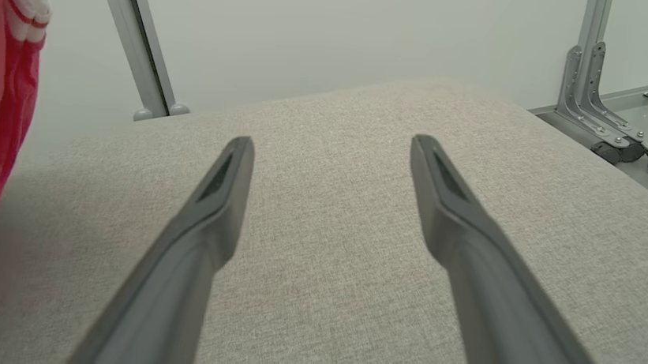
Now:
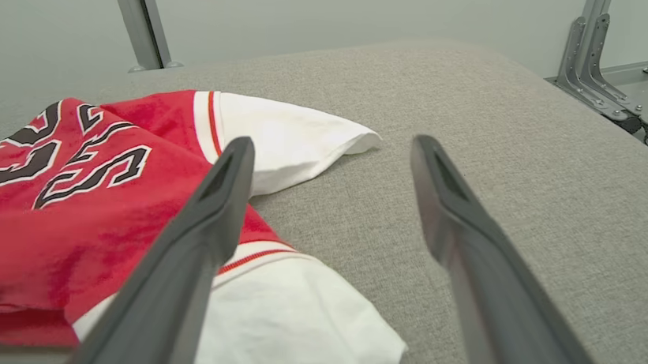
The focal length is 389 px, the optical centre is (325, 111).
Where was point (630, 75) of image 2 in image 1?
[630, 100]
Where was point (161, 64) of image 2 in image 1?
[166, 106]
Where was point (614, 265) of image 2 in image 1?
[608, 317]
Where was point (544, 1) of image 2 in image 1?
[538, 33]
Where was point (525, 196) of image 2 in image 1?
[519, 246]
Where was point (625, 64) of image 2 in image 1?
[625, 89]
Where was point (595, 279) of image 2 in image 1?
[589, 333]
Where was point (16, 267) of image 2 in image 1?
moved
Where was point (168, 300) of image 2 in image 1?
on the gripper
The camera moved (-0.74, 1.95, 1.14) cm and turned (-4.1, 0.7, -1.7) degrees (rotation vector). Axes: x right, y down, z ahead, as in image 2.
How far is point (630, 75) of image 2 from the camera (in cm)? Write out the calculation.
Match in image 1: (630, 100)
Lens distortion: too large to triangulate
Estimated depth ≈ 110.6 cm
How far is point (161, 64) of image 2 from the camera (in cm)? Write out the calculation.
Match in image 1: (166, 106)
Lens distortion: small
Corrected for the turn = (166, 106) rotated by (4.1, -0.7, 1.7) degrees = (160, 73)
Parallax in y = 73 − 64 = 9 px, too small to triangulate
Estimated depth ≈ 81.9 cm
